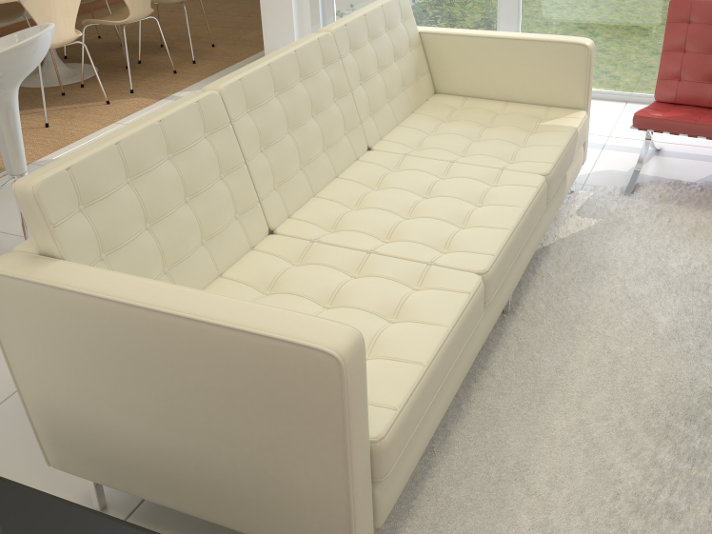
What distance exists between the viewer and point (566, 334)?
9.67ft

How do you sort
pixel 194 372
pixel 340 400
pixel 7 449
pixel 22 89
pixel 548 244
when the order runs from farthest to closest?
pixel 22 89, pixel 548 244, pixel 7 449, pixel 194 372, pixel 340 400

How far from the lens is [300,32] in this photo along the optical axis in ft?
18.9

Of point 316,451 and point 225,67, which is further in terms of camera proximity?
point 225,67

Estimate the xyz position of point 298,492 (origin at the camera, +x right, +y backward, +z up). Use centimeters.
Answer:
(-12, -188, -49)

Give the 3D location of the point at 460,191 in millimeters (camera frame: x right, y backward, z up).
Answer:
(372, -2986, 268)

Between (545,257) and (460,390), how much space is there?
37.6 inches

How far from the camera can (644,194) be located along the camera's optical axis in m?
3.91

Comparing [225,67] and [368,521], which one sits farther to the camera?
[225,67]

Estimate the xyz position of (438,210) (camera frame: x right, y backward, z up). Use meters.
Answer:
(0.28, -2.86, 0.19)

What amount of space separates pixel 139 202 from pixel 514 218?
4.02 ft

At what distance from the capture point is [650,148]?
442 centimetres

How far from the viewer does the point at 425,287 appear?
2446mm

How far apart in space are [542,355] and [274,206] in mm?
1023

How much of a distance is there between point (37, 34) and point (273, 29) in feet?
9.80

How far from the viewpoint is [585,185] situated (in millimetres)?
4053

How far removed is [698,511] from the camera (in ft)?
7.28

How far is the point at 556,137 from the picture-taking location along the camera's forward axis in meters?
3.42

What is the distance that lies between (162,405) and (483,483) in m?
0.93

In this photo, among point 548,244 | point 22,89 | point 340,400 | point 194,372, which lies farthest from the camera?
point 22,89

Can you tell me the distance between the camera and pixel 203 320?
69.3 inches

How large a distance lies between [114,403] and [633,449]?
143cm

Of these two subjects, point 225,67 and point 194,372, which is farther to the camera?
point 225,67
